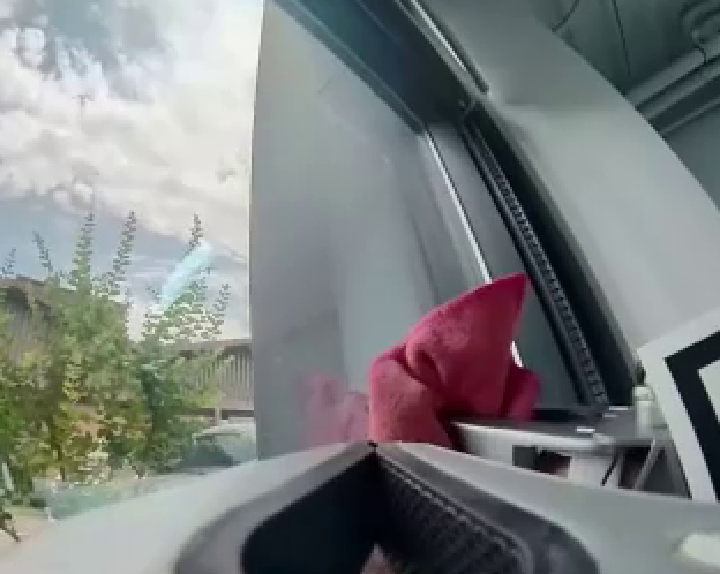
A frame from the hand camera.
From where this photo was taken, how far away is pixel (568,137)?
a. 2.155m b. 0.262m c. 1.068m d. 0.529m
d.
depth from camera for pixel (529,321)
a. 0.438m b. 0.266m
a.
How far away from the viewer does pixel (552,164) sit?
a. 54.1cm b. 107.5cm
a.
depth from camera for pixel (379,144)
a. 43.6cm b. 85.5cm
b.
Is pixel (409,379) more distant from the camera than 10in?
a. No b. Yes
a.
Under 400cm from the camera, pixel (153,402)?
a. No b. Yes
b.
